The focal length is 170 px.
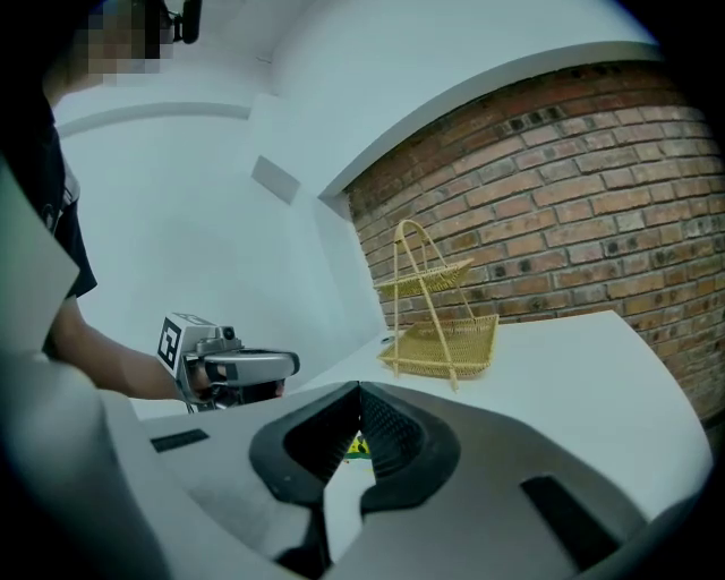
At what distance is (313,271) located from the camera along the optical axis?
0.732 metres

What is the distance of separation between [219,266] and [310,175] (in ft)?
1.699

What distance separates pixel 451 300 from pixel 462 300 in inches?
1.60

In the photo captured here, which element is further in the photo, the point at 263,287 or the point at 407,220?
the point at 263,287

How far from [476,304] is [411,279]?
356mm

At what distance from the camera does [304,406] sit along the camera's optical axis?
74 millimetres

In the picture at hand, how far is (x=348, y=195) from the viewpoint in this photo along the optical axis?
2.490 feet

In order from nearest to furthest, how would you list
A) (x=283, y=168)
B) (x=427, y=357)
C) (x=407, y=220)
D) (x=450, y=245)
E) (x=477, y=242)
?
(x=407, y=220) → (x=427, y=357) → (x=477, y=242) → (x=450, y=245) → (x=283, y=168)

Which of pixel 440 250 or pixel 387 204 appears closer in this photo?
pixel 440 250

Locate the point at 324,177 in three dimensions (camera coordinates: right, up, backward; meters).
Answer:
(-0.154, 0.480, -0.608)

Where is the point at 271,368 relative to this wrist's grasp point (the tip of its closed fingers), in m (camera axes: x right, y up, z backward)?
(-0.087, -0.022, -0.050)

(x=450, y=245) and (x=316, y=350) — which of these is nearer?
(x=450, y=245)

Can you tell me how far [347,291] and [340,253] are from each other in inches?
6.64

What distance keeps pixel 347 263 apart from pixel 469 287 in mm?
487

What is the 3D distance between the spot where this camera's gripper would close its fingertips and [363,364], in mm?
436

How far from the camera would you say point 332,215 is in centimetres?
72.6

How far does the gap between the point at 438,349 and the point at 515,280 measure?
323 mm

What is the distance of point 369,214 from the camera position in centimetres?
71.2

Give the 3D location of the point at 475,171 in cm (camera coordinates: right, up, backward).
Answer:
(34.8, 38.3, -40.6)

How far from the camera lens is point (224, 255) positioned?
0.531 m

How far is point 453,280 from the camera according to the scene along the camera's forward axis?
0.898ft

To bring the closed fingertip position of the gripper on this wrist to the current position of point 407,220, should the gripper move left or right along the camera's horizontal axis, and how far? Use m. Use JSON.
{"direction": "right", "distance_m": 0.107}

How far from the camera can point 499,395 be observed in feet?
0.706

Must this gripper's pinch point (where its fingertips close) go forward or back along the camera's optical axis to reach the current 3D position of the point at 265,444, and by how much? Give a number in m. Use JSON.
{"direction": "back", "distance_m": 0.066}

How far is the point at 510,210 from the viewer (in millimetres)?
377

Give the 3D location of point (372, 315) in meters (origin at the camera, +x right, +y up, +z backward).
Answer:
(0.043, -0.092, -0.774)

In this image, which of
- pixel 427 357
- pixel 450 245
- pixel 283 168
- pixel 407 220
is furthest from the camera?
pixel 283 168
